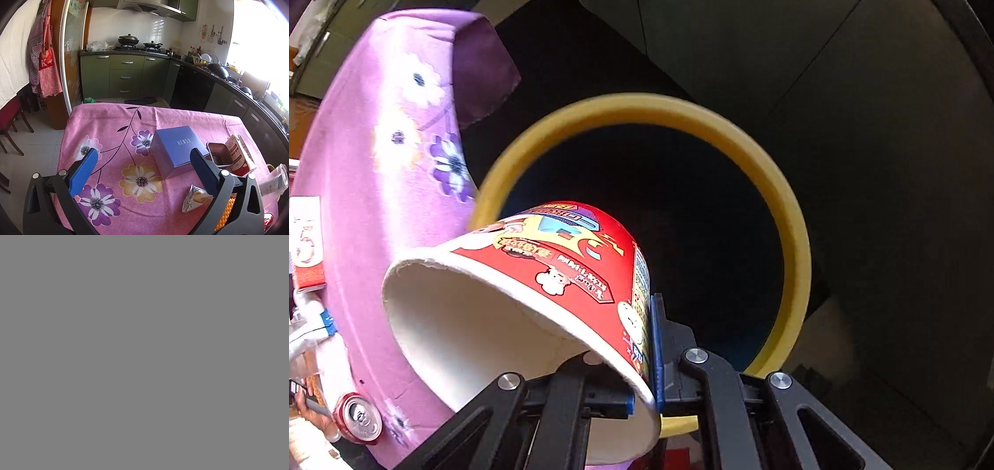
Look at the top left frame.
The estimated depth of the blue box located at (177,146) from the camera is 167 mm.
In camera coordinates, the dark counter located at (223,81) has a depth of 736 mm.
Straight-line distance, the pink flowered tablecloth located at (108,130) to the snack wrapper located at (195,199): 215 mm.
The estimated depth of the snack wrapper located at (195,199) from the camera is 119 mm.
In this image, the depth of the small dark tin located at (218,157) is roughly 217 mm.
